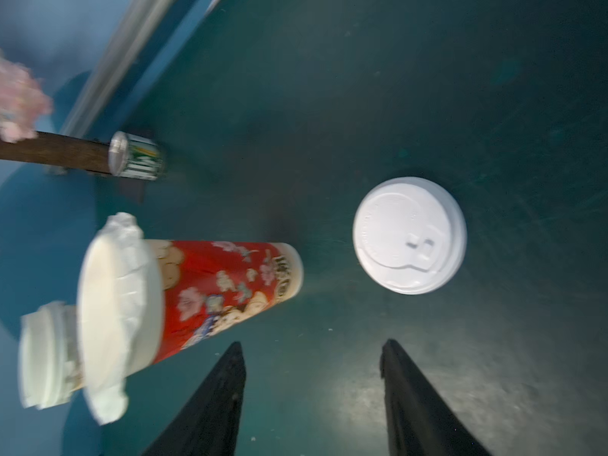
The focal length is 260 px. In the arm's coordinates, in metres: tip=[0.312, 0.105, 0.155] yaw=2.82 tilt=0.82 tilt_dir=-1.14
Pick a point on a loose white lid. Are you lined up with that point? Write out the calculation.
Loose white lid: at (409, 235)
Going straight down, the gripper lands at: (412, 295)
Offset right in the image ≈ 0.003 m
Offset up in the image ≈ 0.047 m
Image right, in the arm's axes = (cos(yaw), sin(yaw)) = (cos(2.82), sin(2.82)) = (-0.949, 0.316)
Image up, in the arm's axes = (-sin(yaw), cos(yaw)) = (-0.316, -0.949)
Move = offset right × image right + offset up × image up = 0.003 × (-0.949, 0.316) + 0.047 × (-0.316, -0.949) = (-0.018, -0.044) m
Target = tip + move = (0.312, 0.105) + (-0.018, -0.044) = (0.294, 0.061) m
Distance to move = √((-0.018)² + (-0.044)²) = 0.048 m
Lined up (within 0.02 m)? 0.048 ≥ 0.02, so no
